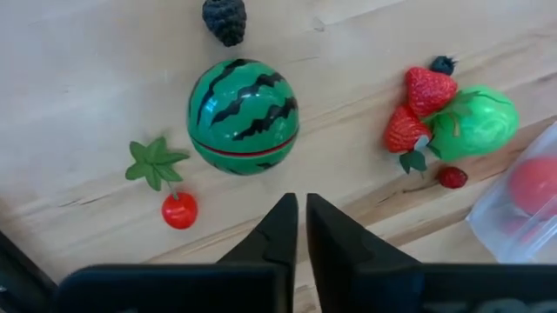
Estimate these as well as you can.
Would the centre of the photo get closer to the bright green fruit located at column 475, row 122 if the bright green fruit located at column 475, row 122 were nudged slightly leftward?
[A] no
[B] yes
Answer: [B] yes
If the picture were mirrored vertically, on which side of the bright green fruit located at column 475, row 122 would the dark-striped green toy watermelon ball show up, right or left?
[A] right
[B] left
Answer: [B] left
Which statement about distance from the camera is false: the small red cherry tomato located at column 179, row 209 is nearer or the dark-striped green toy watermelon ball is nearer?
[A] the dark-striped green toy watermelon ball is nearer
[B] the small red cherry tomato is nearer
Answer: [B] the small red cherry tomato is nearer
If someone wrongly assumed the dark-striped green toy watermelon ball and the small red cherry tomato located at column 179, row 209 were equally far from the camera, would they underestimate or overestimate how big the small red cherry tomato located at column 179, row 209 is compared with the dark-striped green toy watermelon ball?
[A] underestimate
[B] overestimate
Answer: [A] underestimate
